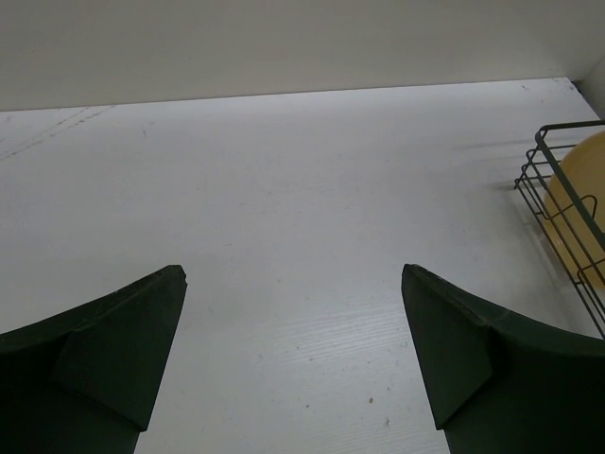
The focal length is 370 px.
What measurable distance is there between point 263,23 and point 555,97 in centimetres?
55.5

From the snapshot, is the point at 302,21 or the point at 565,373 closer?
the point at 565,373

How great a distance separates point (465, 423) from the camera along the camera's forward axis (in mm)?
93

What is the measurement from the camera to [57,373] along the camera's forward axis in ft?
0.247

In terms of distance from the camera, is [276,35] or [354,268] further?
[276,35]

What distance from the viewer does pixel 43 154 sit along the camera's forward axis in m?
0.515

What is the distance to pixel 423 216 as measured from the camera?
524 mm

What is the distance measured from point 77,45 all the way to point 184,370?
0.440 metres

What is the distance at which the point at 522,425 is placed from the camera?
0.232 ft

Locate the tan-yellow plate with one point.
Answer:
(593, 174)

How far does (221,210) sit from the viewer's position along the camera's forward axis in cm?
49.7

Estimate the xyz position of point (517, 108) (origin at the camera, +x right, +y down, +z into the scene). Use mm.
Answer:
(382, -223, 658)

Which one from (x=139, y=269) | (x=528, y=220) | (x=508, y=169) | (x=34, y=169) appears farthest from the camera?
(x=508, y=169)

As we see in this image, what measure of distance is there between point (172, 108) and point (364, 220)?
34.8 centimetres

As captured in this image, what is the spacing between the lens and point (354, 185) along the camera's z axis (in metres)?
0.539

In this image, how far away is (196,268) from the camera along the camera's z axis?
0.454m

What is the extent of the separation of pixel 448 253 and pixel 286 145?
0.925 feet

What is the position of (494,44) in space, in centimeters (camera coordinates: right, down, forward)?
(32.1, -31.7, 62.0)
